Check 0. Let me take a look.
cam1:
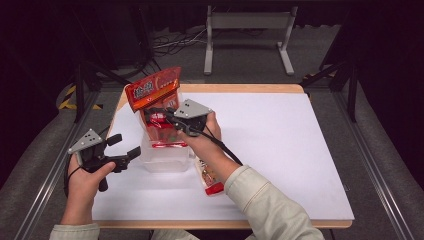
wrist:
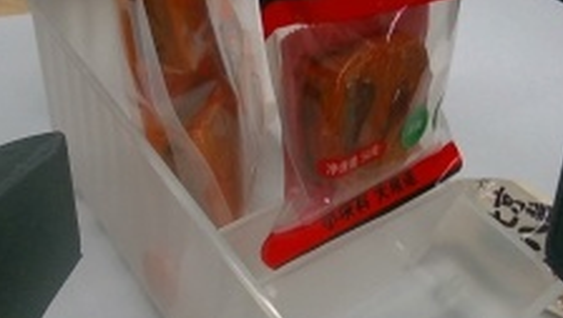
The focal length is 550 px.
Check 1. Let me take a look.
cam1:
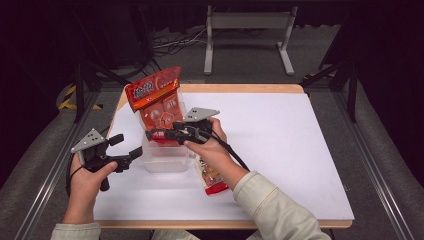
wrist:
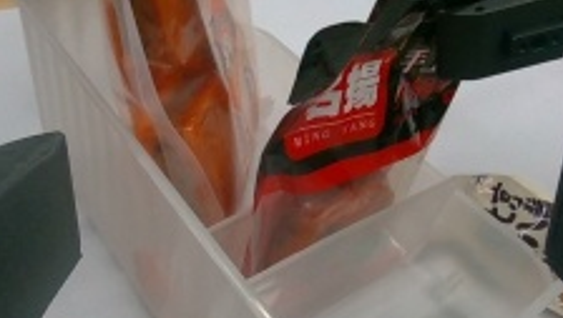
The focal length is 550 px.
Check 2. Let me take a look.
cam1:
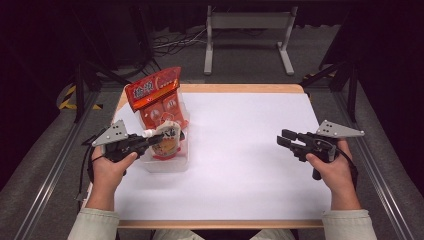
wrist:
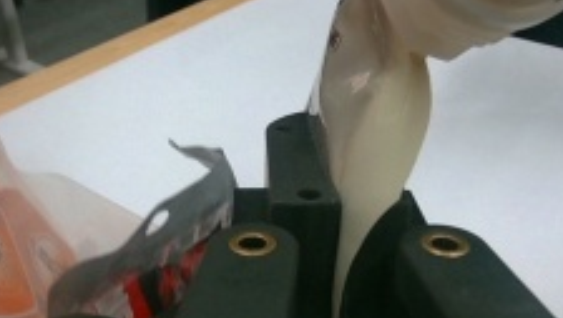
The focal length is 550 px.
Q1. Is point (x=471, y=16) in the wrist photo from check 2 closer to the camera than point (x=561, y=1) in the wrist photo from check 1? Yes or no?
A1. yes

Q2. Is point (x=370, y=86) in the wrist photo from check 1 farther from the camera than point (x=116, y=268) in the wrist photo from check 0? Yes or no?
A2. no

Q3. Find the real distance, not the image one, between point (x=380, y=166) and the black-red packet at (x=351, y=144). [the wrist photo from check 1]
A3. 0.026 metres

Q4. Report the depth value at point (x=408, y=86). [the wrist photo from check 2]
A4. 0.088 metres

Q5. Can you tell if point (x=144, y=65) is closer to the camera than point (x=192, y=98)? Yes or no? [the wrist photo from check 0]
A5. yes

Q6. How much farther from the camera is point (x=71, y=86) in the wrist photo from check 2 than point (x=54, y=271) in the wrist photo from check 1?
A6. 0.390 metres

